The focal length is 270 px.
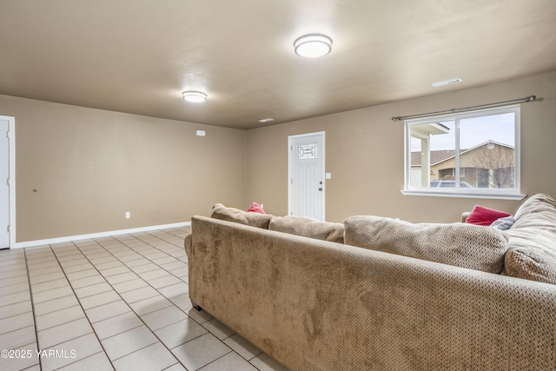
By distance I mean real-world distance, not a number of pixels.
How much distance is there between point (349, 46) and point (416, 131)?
8.09ft

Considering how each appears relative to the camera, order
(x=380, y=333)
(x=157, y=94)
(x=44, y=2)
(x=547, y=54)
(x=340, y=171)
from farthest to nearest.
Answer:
(x=340, y=171), (x=157, y=94), (x=547, y=54), (x=44, y=2), (x=380, y=333)

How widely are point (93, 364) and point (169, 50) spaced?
2.51m

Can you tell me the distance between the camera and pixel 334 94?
12.8 ft

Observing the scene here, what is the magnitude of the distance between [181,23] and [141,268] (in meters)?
2.71

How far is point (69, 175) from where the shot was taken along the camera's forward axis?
4527 millimetres

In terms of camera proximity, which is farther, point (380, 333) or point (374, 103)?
point (374, 103)

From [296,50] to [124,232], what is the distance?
4.58 m

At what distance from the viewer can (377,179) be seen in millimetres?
4594

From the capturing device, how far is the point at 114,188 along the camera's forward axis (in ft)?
16.4

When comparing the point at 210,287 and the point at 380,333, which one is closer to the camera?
the point at 380,333

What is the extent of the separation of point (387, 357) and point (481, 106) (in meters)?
3.78

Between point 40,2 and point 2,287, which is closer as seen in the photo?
point 40,2

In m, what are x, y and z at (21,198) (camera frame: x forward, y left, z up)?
(4.13, 3.94, -0.20)

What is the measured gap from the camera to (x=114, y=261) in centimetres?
351

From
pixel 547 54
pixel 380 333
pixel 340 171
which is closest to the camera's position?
pixel 380 333

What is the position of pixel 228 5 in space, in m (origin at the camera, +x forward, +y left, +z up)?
(1.87, 0.34, 1.25)

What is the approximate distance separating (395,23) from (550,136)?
99.8 inches

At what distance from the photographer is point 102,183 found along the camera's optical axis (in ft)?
16.0

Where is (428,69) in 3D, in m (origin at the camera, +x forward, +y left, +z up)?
(3.01, -1.69, 1.29)

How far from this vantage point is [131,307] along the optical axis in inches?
91.7

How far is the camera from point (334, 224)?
150cm

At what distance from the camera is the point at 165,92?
3.79m
